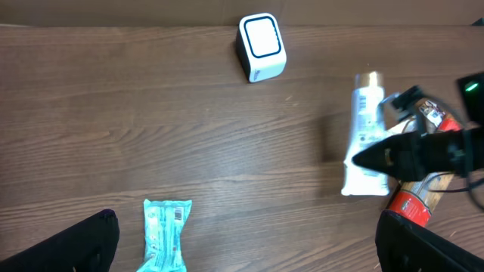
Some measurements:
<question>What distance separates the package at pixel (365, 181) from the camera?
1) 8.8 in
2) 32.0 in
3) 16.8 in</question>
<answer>3) 16.8 in</answer>
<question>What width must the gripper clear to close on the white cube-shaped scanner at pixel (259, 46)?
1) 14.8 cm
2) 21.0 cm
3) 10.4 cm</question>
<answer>3) 10.4 cm</answer>
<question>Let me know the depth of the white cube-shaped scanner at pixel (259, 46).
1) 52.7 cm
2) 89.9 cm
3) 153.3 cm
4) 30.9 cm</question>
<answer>1) 52.7 cm</answer>
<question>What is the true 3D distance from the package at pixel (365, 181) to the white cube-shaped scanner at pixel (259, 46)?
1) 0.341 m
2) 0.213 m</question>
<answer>1) 0.341 m</answer>
